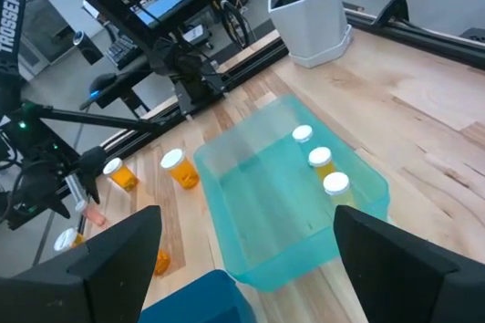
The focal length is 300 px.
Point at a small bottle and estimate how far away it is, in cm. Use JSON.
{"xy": [335, 182], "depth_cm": 32.3}
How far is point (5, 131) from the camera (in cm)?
48.7
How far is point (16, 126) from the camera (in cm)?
49.4
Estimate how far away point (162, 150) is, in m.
0.715
